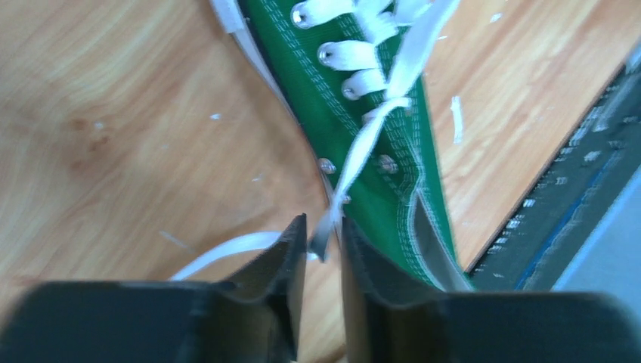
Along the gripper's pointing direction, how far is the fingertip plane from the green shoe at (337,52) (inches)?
1.5
